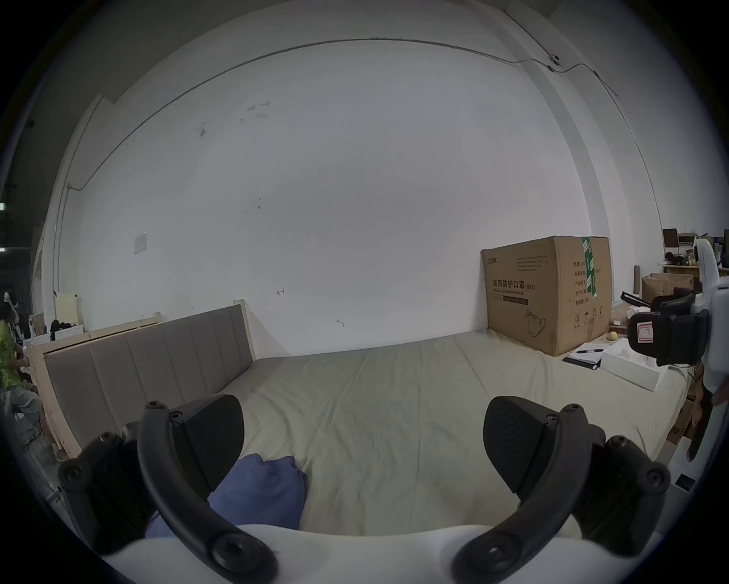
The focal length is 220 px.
Input: Can you measure the surface at (526, 135) to the surface at (245, 299)? Report lengths in cm.
Output: Roughly 246.3 cm
Input: Please compute the straight-line distance between the surface at (293, 189) and the surface at (248, 169). Report lengths in cm.
Output: Roughly 40.1 cm
Input: I want to know how far the surface at (526, 135) is from the camera. Report lengths in cm.
Output: Roughly 112.0 cm
